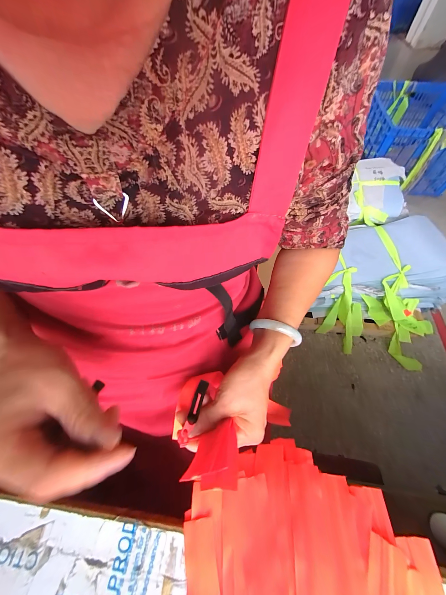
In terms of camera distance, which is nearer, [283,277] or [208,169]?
[208,169]

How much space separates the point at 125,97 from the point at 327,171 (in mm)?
169

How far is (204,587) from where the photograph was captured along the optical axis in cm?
20.0

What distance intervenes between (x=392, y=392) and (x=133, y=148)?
1316 millimetres

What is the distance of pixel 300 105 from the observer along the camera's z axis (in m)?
0.14

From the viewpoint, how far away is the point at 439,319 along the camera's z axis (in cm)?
114.1

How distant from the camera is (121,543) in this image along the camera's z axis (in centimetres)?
22.0

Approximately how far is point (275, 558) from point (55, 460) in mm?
219

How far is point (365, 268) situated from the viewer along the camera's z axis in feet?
3.35

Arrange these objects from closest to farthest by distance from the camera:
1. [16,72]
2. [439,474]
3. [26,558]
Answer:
1. [16,72]
2. [26,558]
3. [439,474]

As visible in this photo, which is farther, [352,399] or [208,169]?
[352,399]

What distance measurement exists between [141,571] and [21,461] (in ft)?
0.67

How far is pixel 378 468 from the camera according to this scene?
79.9 cm

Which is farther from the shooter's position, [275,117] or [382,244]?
[382,244]

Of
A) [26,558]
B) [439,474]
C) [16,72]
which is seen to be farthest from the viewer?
[439,474]

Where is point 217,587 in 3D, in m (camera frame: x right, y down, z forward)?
(-0.005, 0.269, 0.198)

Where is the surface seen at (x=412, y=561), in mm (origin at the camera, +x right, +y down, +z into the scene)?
(187, 260, 210)

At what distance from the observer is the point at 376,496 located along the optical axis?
0.24m

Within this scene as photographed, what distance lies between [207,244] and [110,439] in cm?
15.6

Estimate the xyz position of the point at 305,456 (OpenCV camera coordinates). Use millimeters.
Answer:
(103, 199, 267)

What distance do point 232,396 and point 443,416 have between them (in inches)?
50.31

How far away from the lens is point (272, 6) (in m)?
0.12

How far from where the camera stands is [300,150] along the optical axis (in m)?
0.16
